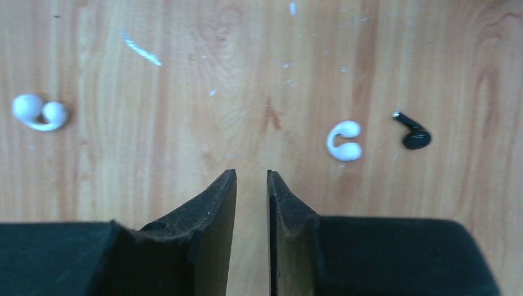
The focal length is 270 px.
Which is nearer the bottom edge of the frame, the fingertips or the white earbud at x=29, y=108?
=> the fingertips
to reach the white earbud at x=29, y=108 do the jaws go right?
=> no
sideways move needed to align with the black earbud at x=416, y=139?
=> 11.7 cm to the right
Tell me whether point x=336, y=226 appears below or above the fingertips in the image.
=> below
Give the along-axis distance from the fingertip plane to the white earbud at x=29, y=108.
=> 4.4 cm
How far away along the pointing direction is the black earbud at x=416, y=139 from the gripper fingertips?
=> 4.2 cm
